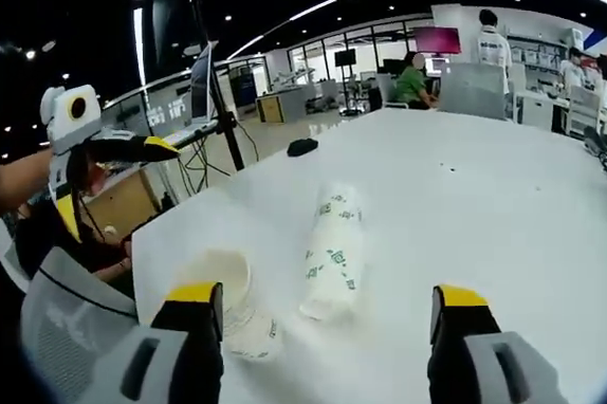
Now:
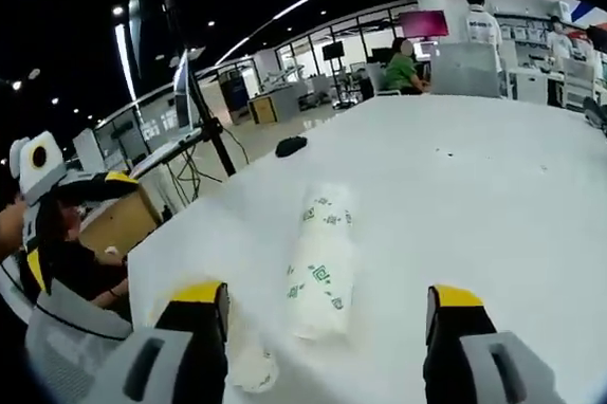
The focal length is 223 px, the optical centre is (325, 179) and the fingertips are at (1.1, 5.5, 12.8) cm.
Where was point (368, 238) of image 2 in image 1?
[375, 236]
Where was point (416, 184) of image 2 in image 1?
[420, 192]
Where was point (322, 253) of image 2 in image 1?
[336, 243]
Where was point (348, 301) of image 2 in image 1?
[358, 287]
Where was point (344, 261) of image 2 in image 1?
[357, 252]
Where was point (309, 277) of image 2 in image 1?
[327, 260]
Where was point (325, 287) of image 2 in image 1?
[341, 269]
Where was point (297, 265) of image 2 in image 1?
[314, 251]
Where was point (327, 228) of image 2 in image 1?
[341, 222]
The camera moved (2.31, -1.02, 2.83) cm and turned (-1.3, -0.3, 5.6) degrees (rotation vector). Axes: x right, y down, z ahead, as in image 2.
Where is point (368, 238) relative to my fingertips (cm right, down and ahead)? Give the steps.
Same point in image 1: (375, 236)
Lens distortion: small
With the camera's turn undone = (375, 236) rotated by (1.3, 0.3, -5.6) degrees = (381, 226)
Parallax in x = 381 − 368 = 13 px
Pixels from centre = 381 − 325 = 56 px
Depth = (focal length × move right − pixels from centre × move ahead) ÷ parallax = (223 × 2.31 − 56 × 2.83) ÷ 13 = (515.13 − 158.48) ÷ 13 = 356.65 ÷ 13 = 27.4 cm
Right of the camera ≈ 5.4 cm
Down from the camera ≈ 7.6 cm
Offset = (right, down, depth) − fingertips = (5.4, 7.6, 27.4) − (1.1, 5.5, 12.8) = (4.3, 2.1, 14.6) cm
If I closed now, would that point be between the fingertips? no
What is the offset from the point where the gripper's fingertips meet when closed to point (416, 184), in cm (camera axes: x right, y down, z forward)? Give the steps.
Same point in image 1: (420, 192)
Lens distortion: small
With the camera's turn undone = (420, 192) rotated by (1.3, 0.3, -5.6) degrees = (422, 178)
Parallax in x = 422 − 416 = 6 px, too small to triangulate
Estimated depth ≈ 34.6 cm
Right of the camera ≈ 14.8 cm
Down from the camera ≈ 0.8 cm
Offset = (right, down, depth) − fingertips = (14.8, 0.8, 34.6) − (1.1, 5.5, 12.8) = (13.7, -4.7, 21.8) cm
If I closed now, would that point be between the fingertips? no
